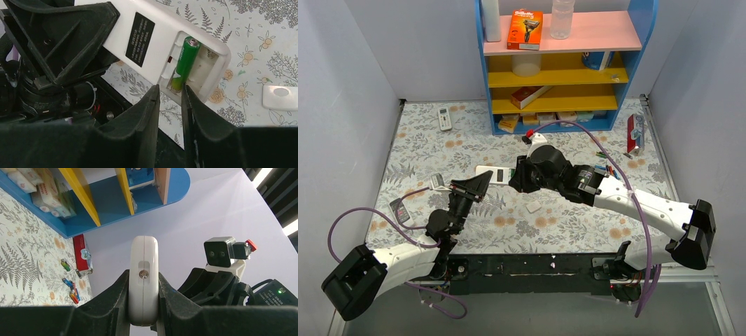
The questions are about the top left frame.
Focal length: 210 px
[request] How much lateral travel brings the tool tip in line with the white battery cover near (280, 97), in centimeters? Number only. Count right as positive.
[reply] 15.8
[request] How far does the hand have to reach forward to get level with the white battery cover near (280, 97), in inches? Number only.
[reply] 3.0
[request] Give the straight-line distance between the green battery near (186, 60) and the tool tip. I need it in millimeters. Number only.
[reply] 29
